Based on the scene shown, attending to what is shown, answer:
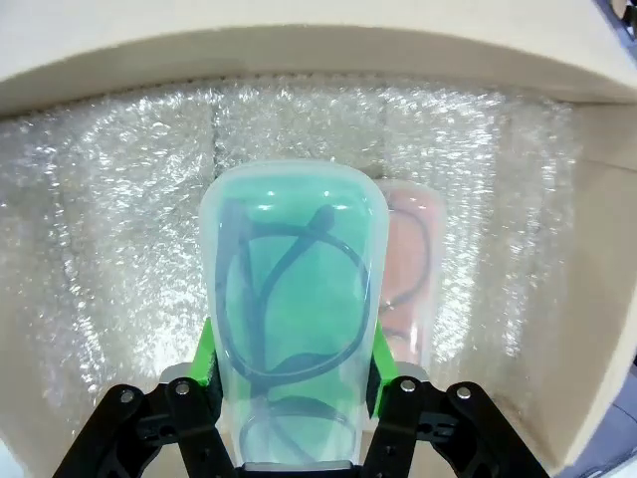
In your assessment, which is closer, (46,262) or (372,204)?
(372,204)

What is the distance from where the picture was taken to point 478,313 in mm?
233

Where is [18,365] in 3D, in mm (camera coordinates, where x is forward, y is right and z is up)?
(151, -178, -71)

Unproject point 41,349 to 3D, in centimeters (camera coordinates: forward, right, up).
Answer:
(17.4, -17.7, -6.6)

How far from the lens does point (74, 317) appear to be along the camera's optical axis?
19.4cm

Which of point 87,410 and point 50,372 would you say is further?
point 87,410

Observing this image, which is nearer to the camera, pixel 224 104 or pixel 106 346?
pixel 224 104

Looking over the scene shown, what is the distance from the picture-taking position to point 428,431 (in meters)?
0.09

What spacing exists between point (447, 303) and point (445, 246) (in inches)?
1.61

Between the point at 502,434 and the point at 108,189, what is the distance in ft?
0.70

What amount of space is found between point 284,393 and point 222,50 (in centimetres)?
12.8

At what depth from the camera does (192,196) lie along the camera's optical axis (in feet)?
0.62

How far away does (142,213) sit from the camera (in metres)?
0.19

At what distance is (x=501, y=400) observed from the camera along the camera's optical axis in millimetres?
247

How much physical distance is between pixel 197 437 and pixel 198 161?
0.15 meters

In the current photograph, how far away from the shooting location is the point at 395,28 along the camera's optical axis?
0.10 meters

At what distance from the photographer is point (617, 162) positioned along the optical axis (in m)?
0.15
